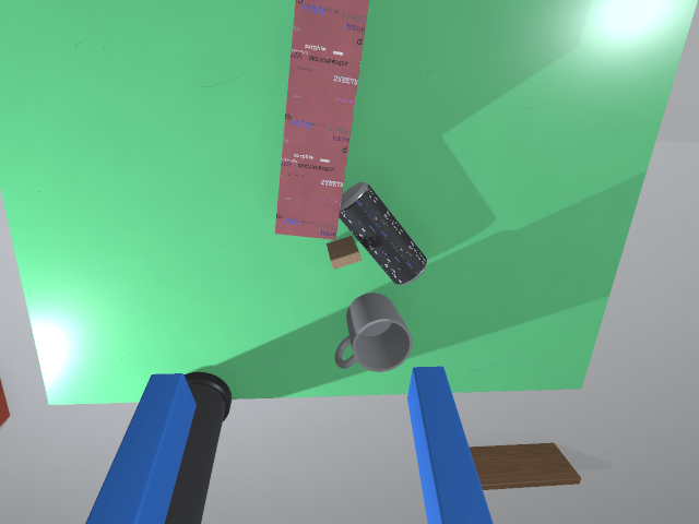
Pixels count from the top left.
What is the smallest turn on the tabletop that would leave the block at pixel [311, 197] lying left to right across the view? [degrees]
Around 82°.
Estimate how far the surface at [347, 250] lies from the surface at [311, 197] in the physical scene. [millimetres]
Around 117 millimetres.
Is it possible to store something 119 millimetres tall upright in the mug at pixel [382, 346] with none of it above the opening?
No.
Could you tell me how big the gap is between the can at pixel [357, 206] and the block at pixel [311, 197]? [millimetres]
Around 5 millimetres.
